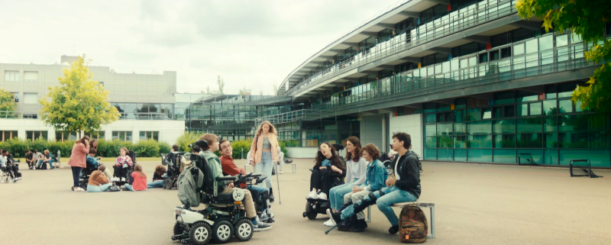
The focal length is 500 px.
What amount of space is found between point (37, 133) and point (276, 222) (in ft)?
175

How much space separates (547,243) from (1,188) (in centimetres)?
1669

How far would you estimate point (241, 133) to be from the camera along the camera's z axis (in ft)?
224

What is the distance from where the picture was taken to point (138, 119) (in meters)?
58.9

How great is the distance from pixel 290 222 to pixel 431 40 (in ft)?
82.7

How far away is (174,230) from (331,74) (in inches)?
1607

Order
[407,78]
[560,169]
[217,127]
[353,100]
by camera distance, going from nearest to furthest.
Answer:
[560,169], [407,78], [353,100], [217,127]

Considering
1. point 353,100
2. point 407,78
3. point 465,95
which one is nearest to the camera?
point 465,95

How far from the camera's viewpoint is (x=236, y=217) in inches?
289

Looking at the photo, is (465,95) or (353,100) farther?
(353,100)

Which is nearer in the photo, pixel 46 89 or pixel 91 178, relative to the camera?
pixel 91 178

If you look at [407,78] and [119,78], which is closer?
[407,78]

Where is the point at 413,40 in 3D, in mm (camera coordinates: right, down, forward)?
(7697, -5875, 35906)

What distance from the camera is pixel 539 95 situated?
26141 mm

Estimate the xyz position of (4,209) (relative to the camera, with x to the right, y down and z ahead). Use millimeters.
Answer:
(-6513, 1882, 10898)

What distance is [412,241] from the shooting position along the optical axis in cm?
701

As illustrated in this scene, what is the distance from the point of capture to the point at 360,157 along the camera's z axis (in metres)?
9.07

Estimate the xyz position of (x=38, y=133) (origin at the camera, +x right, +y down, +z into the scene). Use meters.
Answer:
(-28.64, 1.15, 54.09)

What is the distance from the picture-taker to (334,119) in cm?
4797

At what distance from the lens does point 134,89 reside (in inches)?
2891

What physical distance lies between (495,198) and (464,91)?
55.6 ft

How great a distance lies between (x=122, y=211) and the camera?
10.5 meters

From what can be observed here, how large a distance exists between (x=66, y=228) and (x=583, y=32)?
8380mm
